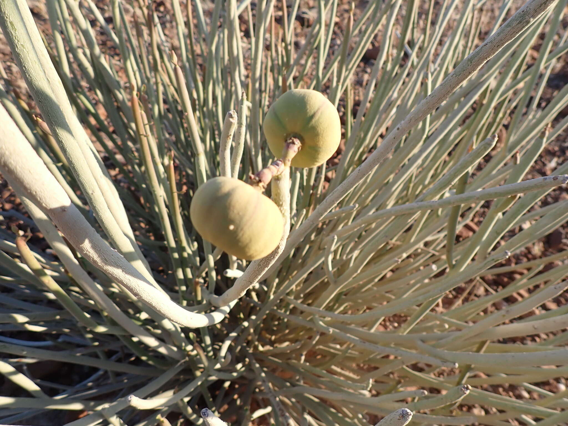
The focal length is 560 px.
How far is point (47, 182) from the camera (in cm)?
15.5
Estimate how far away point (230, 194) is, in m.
0.14
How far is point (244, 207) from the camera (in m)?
0.14
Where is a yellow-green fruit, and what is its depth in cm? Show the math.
Location: (237, 217)
Endpoints: (195, 194), (278, 242)
Size in the image = sqrt((278 - 195)^2 + (242 - 194)^2) = 96 px
Physical size: about 2.4 cm
Distance from the camera = focal length * physical size / size in the image = 560 * 2.4 / 96 = 14.0 cm
